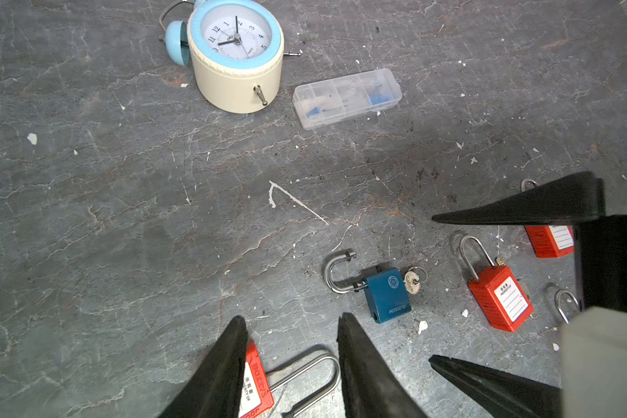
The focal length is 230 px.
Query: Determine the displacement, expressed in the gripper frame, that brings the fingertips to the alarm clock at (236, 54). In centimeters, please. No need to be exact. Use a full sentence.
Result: The hand-frame displacement from the fingertips to the alarm clock at (236, 54) is 4 cm left, 10 cm up and 17 cm forward.
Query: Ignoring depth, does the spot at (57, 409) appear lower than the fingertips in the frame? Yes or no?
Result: Yes.
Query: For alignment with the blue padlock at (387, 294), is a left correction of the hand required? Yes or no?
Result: No
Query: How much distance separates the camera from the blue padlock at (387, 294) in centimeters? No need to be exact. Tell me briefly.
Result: The blue padlock at (387, 294) sits 21 cm from the camera.
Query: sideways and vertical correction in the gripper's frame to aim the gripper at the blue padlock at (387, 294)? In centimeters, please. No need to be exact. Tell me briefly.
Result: The gripper should go 9 cm right and 8 cm down.
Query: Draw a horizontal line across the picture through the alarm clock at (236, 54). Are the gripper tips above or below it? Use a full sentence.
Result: The gripper tips appear below the alarm clock at (236, 54) in the picture.
